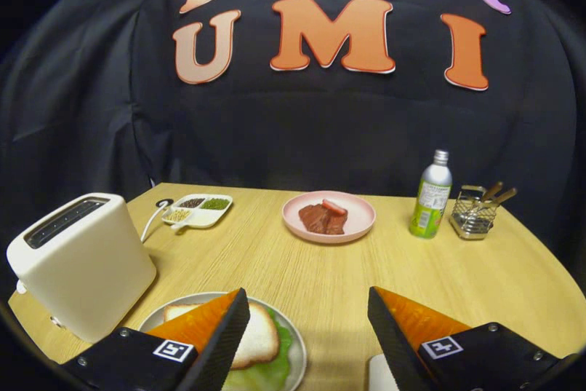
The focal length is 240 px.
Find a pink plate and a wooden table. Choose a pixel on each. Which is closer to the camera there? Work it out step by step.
Pink plate: at (360, 217), depth ≈ 52.3 cm
Wooden table: at (456, 281), depth ≈ 31.5 cm
Compare the depths: 31.5 < 52.3
Closer: wooden table
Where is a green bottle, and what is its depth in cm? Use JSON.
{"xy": [432, 195], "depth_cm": 40.9}
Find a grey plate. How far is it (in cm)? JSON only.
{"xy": [296, 350], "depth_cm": 20.6}
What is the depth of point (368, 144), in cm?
68.0
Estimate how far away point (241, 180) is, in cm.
84.8
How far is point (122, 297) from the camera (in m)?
0.22
